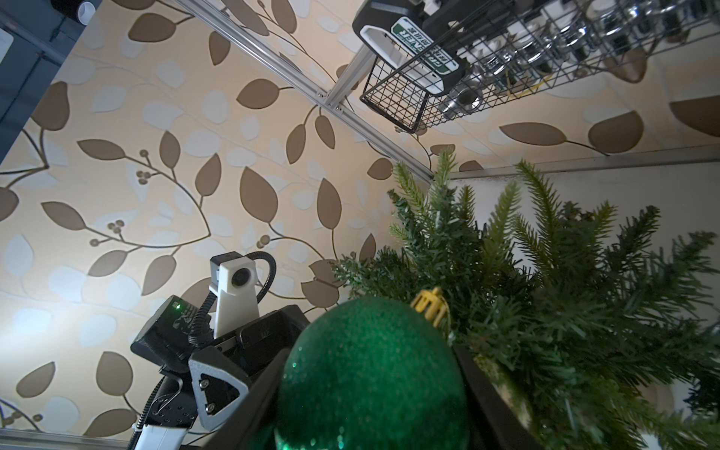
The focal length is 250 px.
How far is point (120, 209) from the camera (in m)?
0.624
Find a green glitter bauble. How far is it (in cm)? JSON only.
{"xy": [371, 391], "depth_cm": 6.9}
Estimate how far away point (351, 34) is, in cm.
48.8
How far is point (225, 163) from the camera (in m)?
0.699
